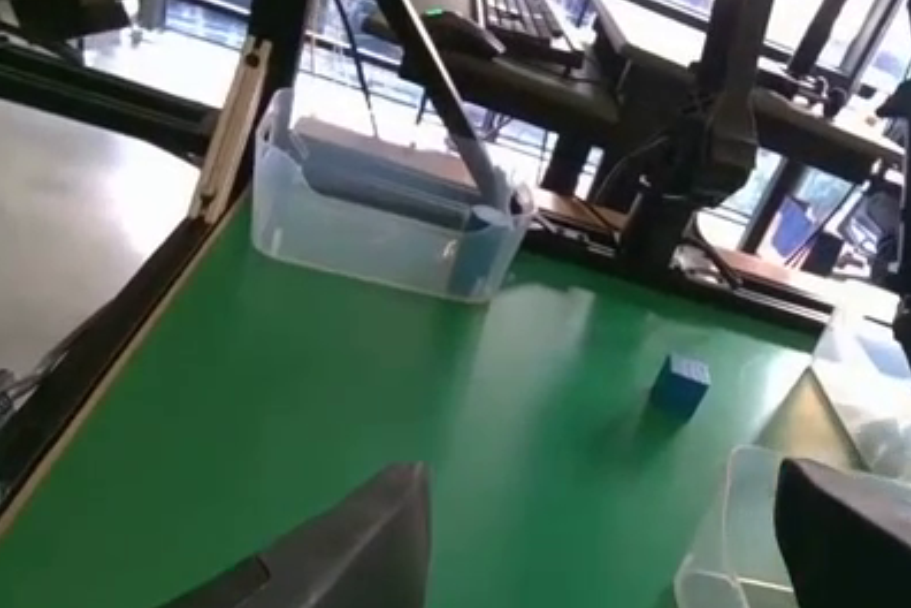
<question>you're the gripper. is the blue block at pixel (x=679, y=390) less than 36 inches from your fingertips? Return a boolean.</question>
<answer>true</answer>
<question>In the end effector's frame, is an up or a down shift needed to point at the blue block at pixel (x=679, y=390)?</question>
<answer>down</answer>
